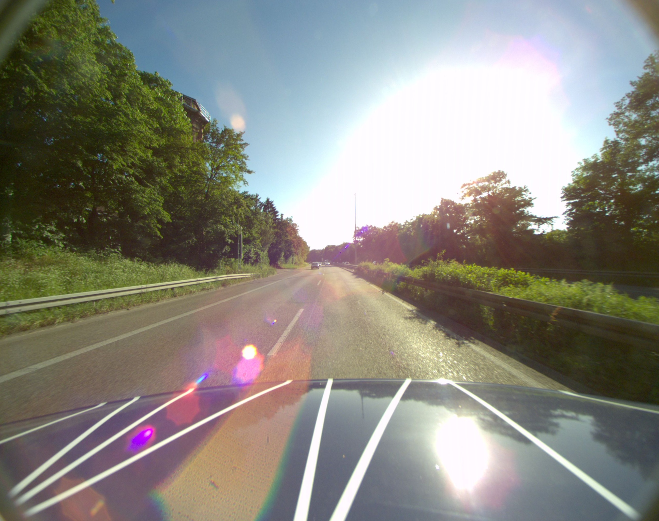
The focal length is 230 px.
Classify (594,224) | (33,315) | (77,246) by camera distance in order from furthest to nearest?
1. (594,224)
2. (77,246)
3. (33,315)

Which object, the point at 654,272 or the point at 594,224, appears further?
the point at 594,224

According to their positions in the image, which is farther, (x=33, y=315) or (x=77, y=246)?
(x=77, y=246)

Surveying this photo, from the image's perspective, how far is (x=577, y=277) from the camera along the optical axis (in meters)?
16.5

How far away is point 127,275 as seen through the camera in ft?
39.8

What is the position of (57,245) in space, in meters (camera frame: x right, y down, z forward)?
(-12.83, -0.83, 10.86)

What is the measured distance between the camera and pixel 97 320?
7601 millimetres

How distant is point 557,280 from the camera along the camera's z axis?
57.3ft

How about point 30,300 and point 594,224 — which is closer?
point 30,300

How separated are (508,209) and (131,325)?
112ft

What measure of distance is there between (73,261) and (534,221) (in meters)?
38.0

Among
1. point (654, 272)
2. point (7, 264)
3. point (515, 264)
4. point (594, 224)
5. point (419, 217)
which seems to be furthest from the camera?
point (419, 217)

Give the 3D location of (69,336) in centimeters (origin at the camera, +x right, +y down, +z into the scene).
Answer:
(-668, 189, 592)

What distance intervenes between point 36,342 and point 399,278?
1345 centimetres

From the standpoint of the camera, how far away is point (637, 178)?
61.0 ft

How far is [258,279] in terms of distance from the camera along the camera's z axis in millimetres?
24185

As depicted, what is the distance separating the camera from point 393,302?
9188mm

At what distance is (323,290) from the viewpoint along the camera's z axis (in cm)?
1350

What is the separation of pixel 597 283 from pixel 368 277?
14.8 m

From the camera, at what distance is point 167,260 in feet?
56.9

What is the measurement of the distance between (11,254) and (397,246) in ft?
218

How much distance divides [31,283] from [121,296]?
2764mm

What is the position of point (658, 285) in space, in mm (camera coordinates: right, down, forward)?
(17341, 1180, 12237)
